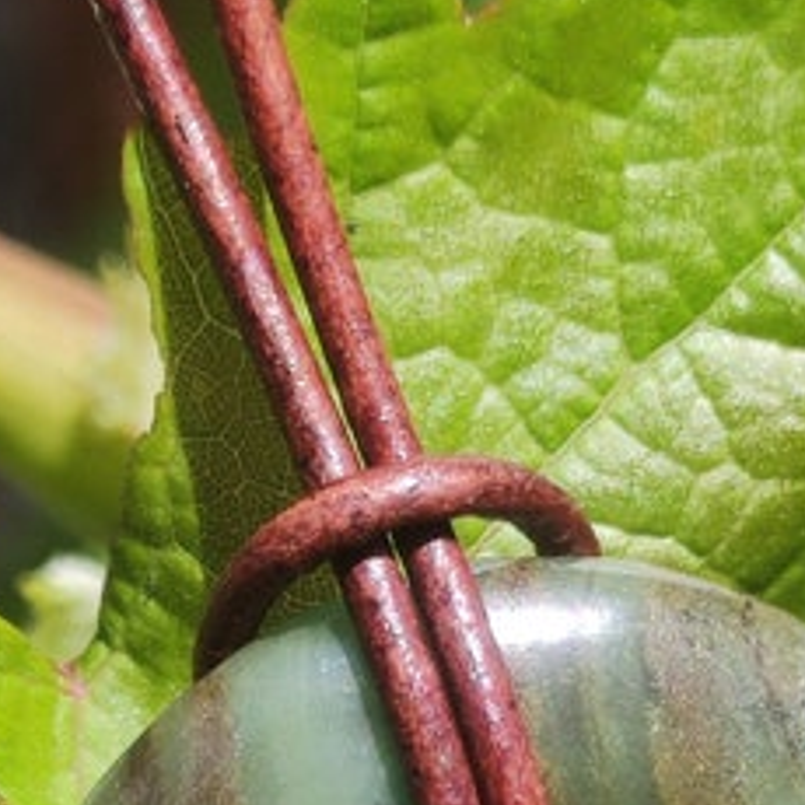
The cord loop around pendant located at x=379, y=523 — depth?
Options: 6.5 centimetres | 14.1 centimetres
14.1 centimetres
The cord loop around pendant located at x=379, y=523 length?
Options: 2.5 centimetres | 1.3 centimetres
1.3 centimetres
